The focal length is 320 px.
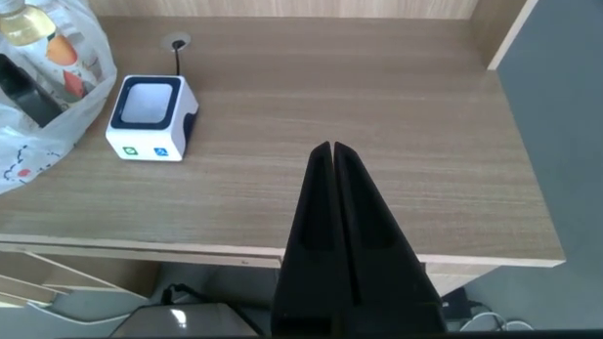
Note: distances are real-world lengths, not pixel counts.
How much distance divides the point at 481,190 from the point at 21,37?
659 mm

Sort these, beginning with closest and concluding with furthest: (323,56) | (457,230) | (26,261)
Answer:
(457,230)
(323,56)
(26,261)

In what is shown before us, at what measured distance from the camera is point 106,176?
0.46 m

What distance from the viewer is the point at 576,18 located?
1.97m

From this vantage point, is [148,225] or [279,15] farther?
[279,15]

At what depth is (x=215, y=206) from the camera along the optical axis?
0.43 metres

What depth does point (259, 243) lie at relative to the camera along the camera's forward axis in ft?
1.33

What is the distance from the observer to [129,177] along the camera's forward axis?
46.1 cm

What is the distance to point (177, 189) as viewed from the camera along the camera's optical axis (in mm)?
449

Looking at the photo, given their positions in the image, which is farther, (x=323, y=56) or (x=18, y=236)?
(x=323, y=56)

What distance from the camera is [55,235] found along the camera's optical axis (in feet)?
1.36

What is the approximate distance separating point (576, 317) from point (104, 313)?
5.176 ft

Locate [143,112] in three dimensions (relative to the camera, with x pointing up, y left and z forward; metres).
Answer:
(0.079, 0.221, 0.445)

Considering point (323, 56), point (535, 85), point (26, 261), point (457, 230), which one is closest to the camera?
point (457, 230)

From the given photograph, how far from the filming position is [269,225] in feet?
1.37

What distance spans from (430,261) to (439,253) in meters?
0.02

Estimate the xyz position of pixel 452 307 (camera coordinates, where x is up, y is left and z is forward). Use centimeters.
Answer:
(-45.6, -49.8, 104.5)

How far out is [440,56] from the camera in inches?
23.29

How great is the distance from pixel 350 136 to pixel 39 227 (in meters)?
0.45

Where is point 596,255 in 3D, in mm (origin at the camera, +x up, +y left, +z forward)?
(-324, -1111, 1184)

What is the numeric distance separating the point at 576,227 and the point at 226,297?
53.50 inches

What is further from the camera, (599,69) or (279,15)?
(599,69)

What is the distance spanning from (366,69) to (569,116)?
1.52m
